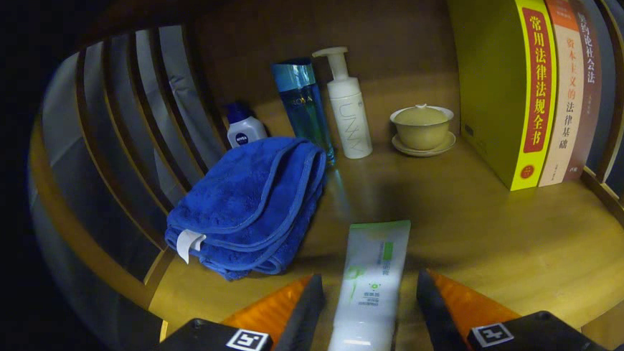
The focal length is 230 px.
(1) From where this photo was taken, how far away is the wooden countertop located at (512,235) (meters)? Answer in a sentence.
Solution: From the viewpoint of this photo, the wooden countertop located at (512,235) is 0.141 m away.
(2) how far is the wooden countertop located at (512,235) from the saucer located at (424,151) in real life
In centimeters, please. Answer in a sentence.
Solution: distance from the saucer located at (424,151) to the wooden countertop located at (512,235) is roughly 17.4 cm
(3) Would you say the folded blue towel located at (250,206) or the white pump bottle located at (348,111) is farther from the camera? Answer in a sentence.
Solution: Of the folded blue towel located at (250,206) and the white pump bottle located at (348,111), the more remote from the camera is the white pump bottle.
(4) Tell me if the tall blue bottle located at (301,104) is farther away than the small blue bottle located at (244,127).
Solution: no
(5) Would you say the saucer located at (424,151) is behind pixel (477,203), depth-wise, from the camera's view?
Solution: yes
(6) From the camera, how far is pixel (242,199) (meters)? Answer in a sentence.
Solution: In camera coordinates, pixel (242,199) has a depth of 0.212 m.
